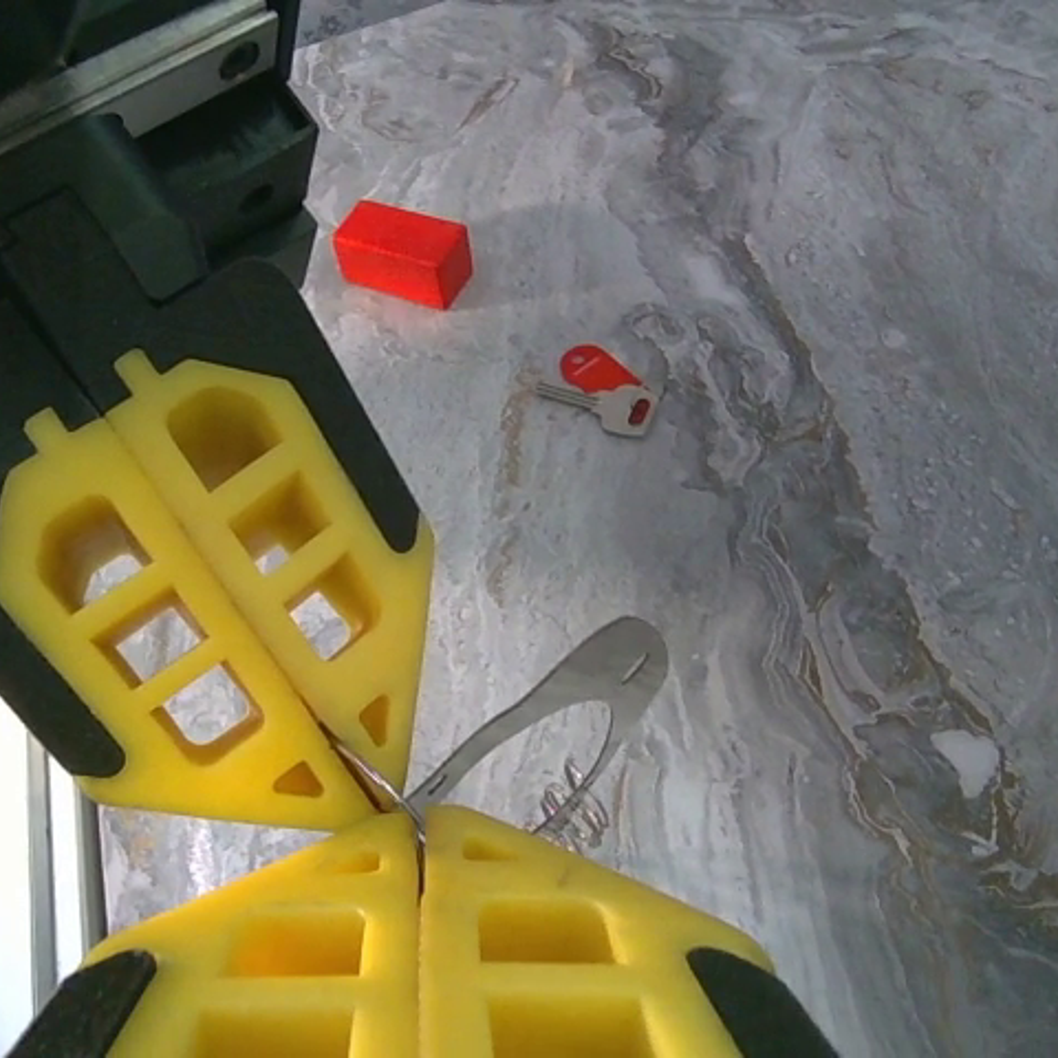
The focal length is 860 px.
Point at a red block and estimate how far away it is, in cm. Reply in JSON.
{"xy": [411, 254], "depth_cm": 39.4}
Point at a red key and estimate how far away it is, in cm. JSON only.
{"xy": [587, 364], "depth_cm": 38.0}
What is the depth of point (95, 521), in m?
0.098
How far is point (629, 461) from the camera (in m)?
0.354
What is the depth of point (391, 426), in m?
0.384
